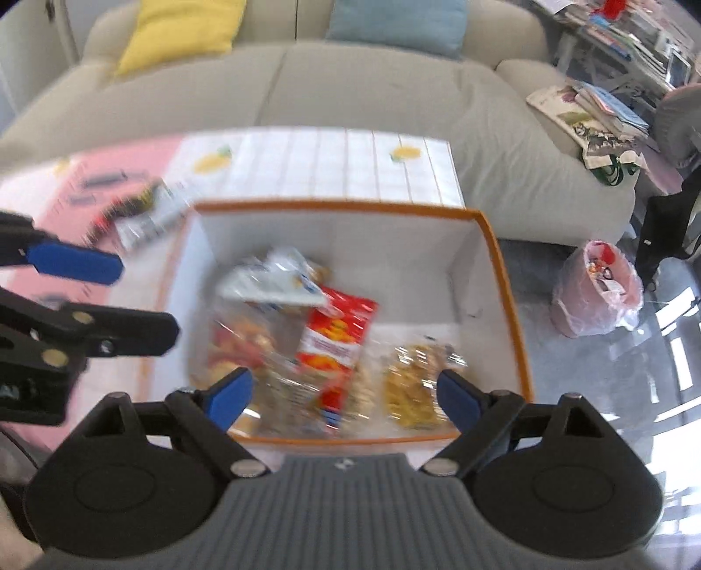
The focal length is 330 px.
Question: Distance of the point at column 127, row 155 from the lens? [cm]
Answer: ~52.3 centimetres

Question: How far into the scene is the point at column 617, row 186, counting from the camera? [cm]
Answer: ~61.6 centimetres

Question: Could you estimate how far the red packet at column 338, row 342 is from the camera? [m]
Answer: ~0.311 metres

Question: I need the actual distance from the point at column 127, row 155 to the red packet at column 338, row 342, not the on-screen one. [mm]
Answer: ~598 millimetres

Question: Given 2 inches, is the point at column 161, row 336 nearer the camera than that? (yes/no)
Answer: No

